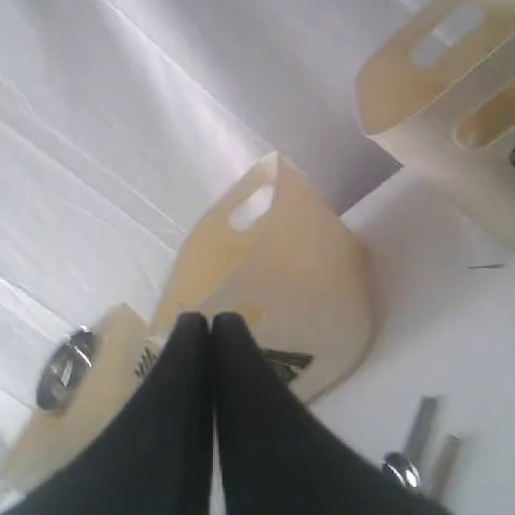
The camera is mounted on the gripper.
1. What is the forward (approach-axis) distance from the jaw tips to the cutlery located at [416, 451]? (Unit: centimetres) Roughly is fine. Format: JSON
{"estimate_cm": 22}
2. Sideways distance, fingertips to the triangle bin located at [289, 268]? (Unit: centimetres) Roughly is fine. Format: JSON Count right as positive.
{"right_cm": 9}
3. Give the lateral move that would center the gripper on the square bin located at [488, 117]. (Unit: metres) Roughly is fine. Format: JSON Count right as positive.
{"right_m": 0.19}
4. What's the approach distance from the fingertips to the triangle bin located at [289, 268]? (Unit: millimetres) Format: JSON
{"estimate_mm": 366}
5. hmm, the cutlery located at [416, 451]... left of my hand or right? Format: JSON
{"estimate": "right"}
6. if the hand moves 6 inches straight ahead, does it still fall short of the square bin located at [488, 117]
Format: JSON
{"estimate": true}
